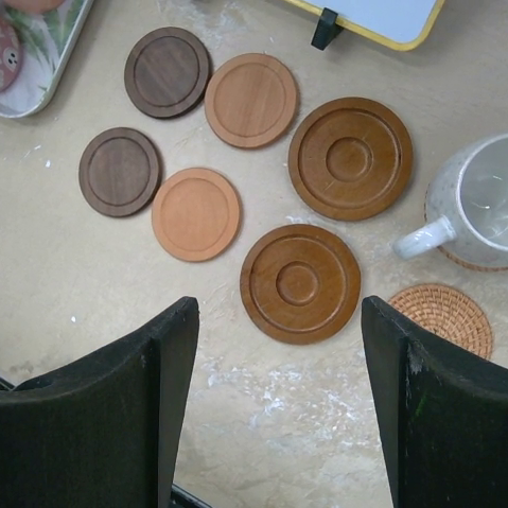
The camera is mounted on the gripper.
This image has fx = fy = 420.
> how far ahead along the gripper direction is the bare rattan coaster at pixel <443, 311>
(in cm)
10.9 centimeters
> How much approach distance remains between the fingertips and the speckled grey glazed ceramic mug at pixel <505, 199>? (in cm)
17.4 centimeters
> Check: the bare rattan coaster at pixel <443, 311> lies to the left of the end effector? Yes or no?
no
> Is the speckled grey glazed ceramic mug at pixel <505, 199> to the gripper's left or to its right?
right
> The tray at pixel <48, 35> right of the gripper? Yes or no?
no
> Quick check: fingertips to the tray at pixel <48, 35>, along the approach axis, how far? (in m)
0.368 meters
